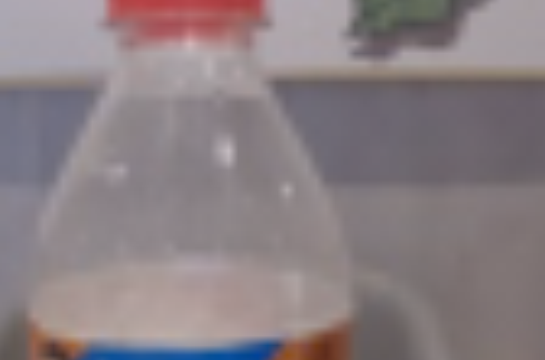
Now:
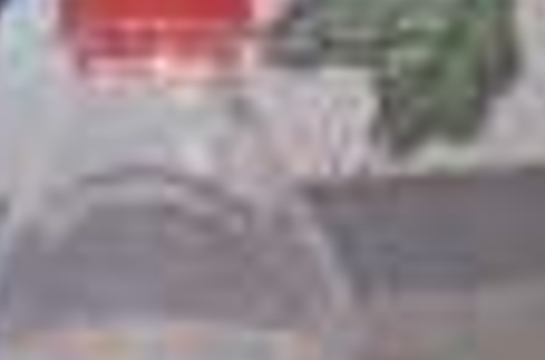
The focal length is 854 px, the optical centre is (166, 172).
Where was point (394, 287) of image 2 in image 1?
[363, 181]
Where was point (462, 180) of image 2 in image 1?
[433, 83]
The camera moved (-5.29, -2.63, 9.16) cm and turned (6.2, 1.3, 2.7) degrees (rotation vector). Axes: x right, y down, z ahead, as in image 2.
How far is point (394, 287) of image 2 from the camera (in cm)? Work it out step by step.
Same point in image 1: (363, 181)
Lens distortion: too large to triangulate
Depth by eye ≈ 121.1 cm
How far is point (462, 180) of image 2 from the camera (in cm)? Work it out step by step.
Same point in image 1: (433, 83)
Lens distortion: too large to triangulate
Depth by eye ≈ 119.6 cm
